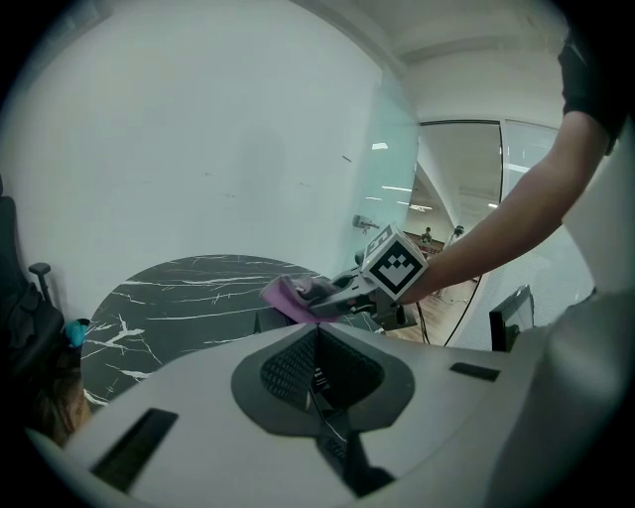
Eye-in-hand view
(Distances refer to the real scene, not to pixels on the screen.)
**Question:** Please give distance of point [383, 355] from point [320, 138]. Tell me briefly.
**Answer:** I'd say 103 centimeters.

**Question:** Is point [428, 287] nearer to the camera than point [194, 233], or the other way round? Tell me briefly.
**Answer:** It's point [428, 287].

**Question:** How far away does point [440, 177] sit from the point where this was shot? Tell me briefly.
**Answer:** 238 centimeters or so.

